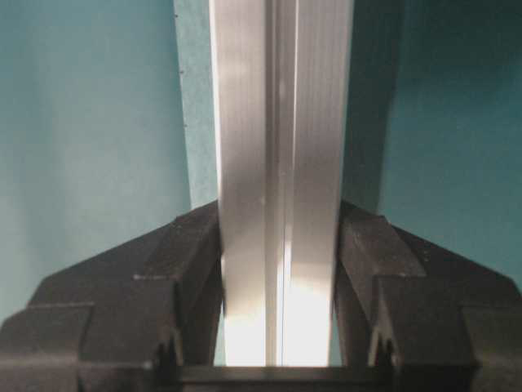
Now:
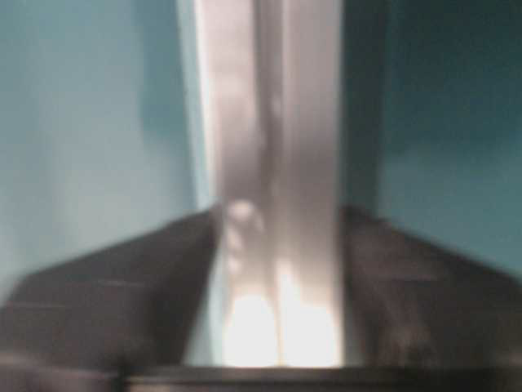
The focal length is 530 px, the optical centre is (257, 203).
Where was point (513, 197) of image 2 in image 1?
[466, 156]
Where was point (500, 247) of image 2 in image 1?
[454, 202]
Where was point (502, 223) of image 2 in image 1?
[455, 180]
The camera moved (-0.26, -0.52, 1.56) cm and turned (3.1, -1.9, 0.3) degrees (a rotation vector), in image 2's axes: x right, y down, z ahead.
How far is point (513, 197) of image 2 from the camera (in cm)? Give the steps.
Match in image 1: (466, 156)
Lens distortion: small
With the camera's turn undone = (466, 156) rotated by (-3.1, 1.9, -0.3) degrees = (486, 183)
Disparity in x = 486 - 513 = -27 px
Pixels from centre = 486 - 257 = 229 px
Depth = (focal length × move right - pixels from centre × move ahead) / disparity = (530 × (-0.26) - 229 × 1.56) / (-27) = (-137.8 - 357.24) / (-27) = -495.04 / (-27) = 18.3 cm
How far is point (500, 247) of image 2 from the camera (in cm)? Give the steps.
Match in image 1: (454, 202)
Lens distortion: small
With the camera's turn undone = (454, 202) rotated by (-3.1, 1.9, -0.3) degrees = (475, 230)
Disparity in x = 475 - 500 = -25 px
Pixels from centre = 475 - 257 = 218 px
Depth = (focal length × move right - pixels from centre × move ahead) / disparity = (530 × (-0.26) - 218 × 1.56) / (-25) = (-137.8 - 340.08) / (-25) = -477.88 / (-25) = 19.1 cm
